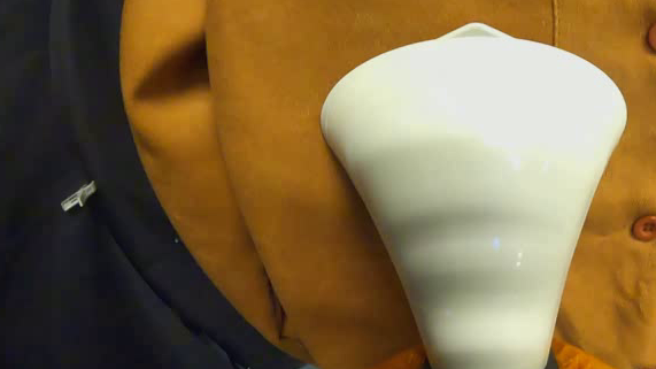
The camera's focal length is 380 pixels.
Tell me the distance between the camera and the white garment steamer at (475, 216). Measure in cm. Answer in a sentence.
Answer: The white garment steamer at (475, 216) has a depth from the camera of 10.2 centimetres.
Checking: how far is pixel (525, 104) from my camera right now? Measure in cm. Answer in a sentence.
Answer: The depth of pixel (525, 104) is 9.9 centimetres.
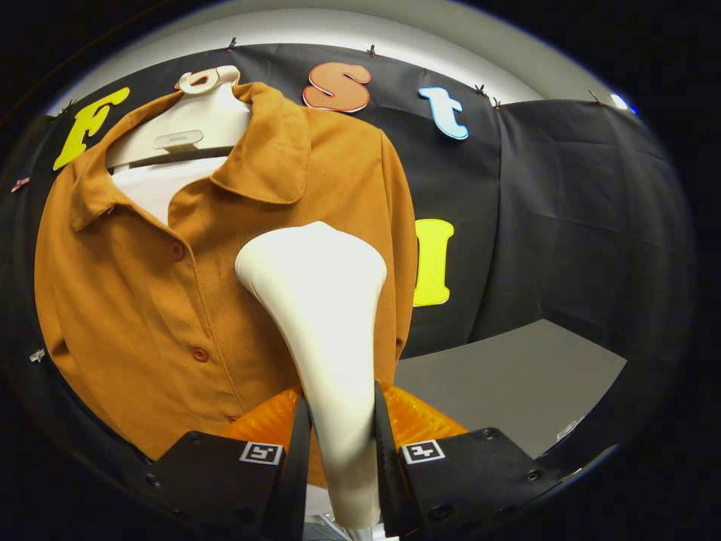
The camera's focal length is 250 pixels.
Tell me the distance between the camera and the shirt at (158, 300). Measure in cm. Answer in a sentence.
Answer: The shirt at (158, 300) has a depth from the camera of 14.7 centimetres.
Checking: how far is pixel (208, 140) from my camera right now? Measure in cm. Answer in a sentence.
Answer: The depth of pixel (208, 140) is 14.8 centimetres.
